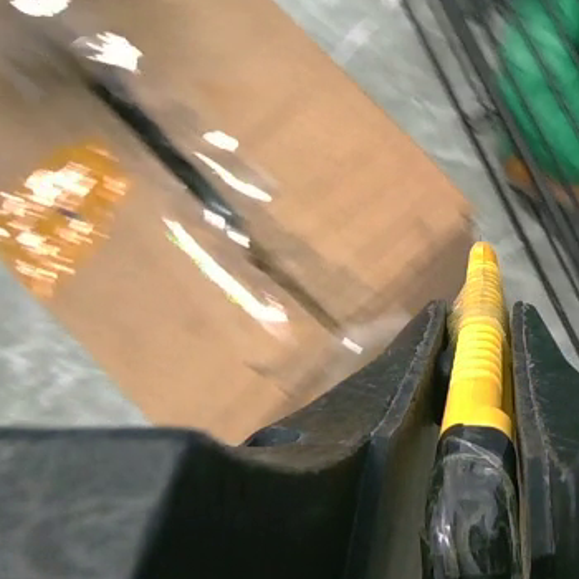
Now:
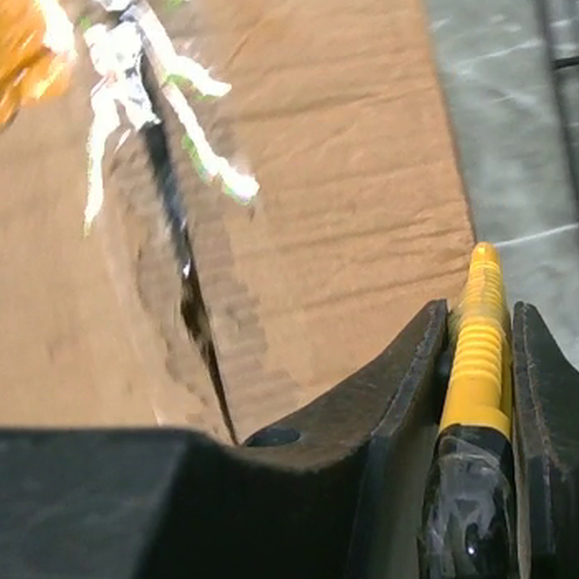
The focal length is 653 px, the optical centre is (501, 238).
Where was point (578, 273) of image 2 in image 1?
[530, 277]
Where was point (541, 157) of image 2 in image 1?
[479, 194]
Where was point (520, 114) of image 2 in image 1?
[455, 167]
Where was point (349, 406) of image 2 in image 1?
on the gripper
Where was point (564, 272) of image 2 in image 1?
[518, 278]
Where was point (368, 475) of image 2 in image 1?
on the gripper
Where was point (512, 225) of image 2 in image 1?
hidden
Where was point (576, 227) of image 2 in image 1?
[519, 241]
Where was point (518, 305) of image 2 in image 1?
on the gripper
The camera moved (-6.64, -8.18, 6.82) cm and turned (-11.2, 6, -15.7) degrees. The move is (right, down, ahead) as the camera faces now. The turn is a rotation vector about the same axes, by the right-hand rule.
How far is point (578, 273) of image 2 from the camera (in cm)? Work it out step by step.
In image 1: (530, 277)
Lens distortion: small
With the camera's turn undone = (530, 277) rotated by (11.2, -6, 15.7) degrees = (468, 147)
Shift in y = 147 − 273 = -126 px
Pixels from centre = 147 − 238 = -91 px
Depth = (focal length × move down − pixels from centre × move ahead) ÷ shift = (653 × (-8.18) − (-91) × 6.82) ÷ (-126) = (-5341.54 − (-620.62)) ÷ (-126) = -4720.92 ÷ (-126) = 37.5 cm
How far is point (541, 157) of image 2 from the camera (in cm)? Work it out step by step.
In image 1: (479, 194)
Lens distortion: small
With the camera's turn undone = (479, 194) rotated by (11.2, -6, 15.7) degrees = (440, 49)
Shift in y = 49 − 157 = -108 px
Pixels from centre = 49 − 238 = -189 px
Depth = (focal length × move down − pixels from centre × move ahead) ÷ shift = (653 × (-8.18) − (-189) × 6.82) ÷ (-108) = (-5341.54 − (-1288.98)) ÷ (-108) = -4052.56 ÷ (-108) = 37.5 cm
